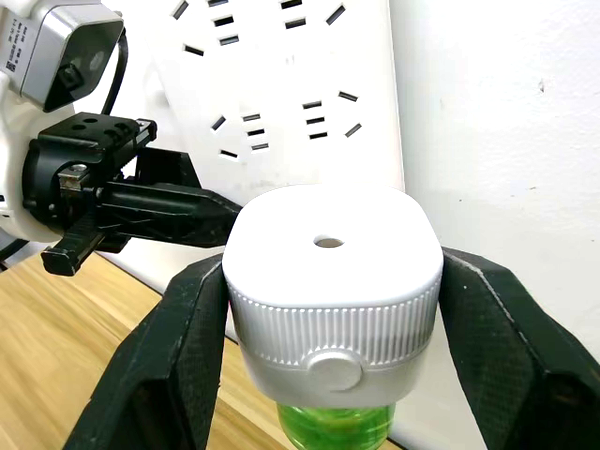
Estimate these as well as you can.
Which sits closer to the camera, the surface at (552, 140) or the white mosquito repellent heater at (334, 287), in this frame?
the white mosquito repellent heater at (334, 287)
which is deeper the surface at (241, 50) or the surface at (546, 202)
the surface at (546, 202)
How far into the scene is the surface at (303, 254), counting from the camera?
9.1cm
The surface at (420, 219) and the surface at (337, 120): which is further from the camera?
the surface at (337, 120)
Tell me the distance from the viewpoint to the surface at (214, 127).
14.7cm
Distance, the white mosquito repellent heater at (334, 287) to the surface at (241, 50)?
9.1cm
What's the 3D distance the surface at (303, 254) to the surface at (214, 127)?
8.0cm
